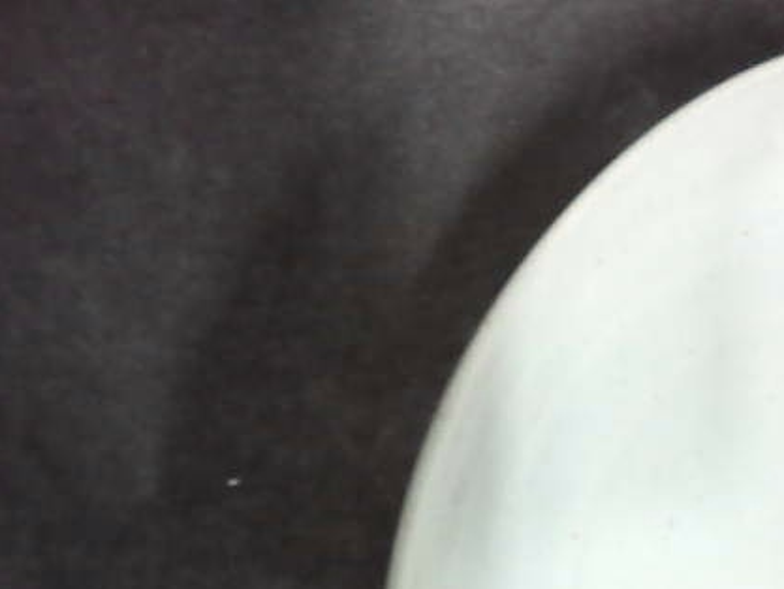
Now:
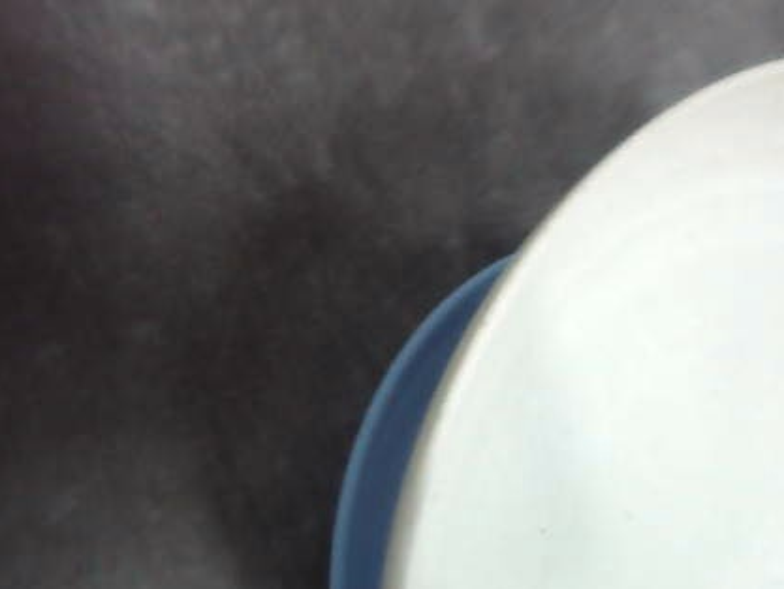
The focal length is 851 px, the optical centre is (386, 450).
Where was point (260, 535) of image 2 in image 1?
out of view
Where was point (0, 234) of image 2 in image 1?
out of view
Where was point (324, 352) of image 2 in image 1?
out of view
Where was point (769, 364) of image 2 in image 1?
out of view
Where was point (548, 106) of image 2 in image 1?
out of view
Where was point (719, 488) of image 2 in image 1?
out of view
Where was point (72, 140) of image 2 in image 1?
out of view
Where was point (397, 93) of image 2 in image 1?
out of view
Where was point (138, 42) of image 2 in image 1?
out of view
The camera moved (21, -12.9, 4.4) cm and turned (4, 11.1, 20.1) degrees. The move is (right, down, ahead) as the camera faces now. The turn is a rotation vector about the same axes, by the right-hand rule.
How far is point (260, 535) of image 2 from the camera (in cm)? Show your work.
In image 1: out of view, so can't triangulate
Estimated depth ≈ 21.3 cm
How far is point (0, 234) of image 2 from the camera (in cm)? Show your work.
In image 1: out of view, so can't triangulate
Estimated depth ≈ 19.6 cm
